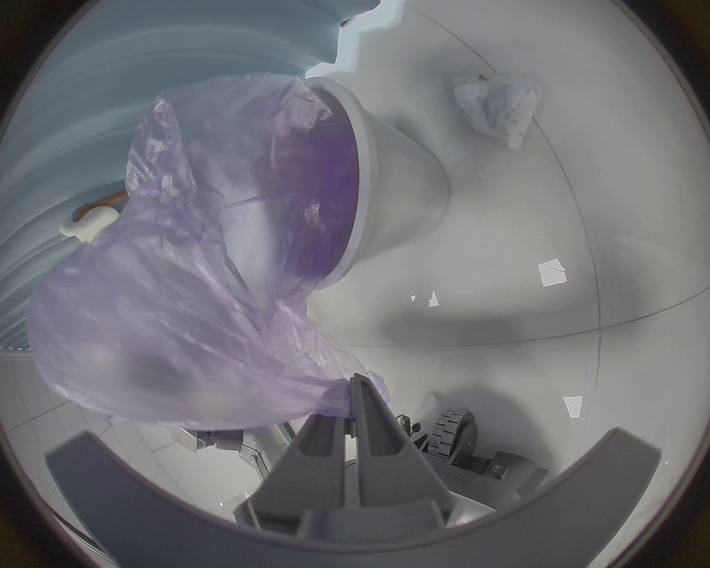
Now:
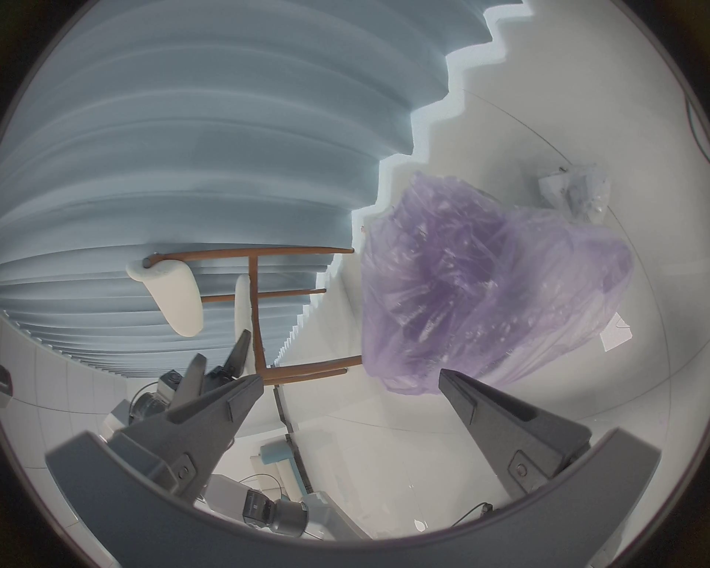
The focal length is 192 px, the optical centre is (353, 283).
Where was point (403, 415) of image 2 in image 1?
[334, 330]
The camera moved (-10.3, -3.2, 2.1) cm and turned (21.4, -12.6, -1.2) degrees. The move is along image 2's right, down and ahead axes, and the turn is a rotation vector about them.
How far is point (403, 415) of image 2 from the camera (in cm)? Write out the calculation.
Same point in image 1: (334, 330)
Lens distortion: too large to triangulate
Depth by eye ≈ 56.0 cm
